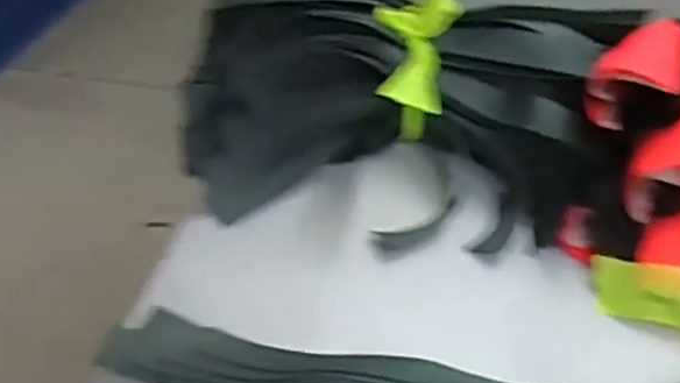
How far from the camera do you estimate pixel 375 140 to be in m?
0.82

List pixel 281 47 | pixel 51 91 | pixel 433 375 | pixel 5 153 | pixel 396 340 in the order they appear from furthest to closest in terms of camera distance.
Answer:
pixel 51 91 > pixel 5 153 > pixel 281 47 > pixel 396 340 > pixel 433 375

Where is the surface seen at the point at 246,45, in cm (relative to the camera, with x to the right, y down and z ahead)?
(-9.1, -14.3, 79.0)

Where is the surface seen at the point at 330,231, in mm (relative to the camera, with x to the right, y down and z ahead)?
(-9, 37, 747)

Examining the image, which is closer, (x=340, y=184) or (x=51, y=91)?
(x=340, y=184)

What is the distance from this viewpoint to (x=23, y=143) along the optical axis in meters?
2.15

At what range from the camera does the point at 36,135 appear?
7.254 ft

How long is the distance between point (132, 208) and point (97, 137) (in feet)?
0.93

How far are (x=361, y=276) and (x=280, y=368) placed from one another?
15.0 centimetres

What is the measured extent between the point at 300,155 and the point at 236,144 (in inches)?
2.43

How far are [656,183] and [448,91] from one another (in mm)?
214

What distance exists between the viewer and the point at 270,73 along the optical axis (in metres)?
0.77

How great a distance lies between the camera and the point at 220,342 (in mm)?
599

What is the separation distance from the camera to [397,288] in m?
0.70

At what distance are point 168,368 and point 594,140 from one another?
0.42m

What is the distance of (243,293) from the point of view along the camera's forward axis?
0.70 meters

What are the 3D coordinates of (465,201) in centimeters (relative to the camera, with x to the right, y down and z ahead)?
(12.2, 1.0, 76.6)

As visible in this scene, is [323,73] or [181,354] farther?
[323,73]

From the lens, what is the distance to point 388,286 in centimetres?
70.5

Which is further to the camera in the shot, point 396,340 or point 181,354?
point 396,340

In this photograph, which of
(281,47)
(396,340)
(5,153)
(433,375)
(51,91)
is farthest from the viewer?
(51,91)

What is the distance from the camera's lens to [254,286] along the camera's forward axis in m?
0.71

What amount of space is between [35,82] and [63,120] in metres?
0.13
